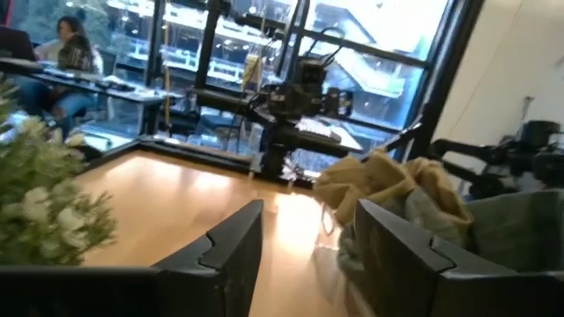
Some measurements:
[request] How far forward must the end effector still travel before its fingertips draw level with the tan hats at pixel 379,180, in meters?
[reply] It's 0.264 m.
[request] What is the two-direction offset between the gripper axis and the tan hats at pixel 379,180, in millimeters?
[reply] Go 119 mm right and 103 mm down.
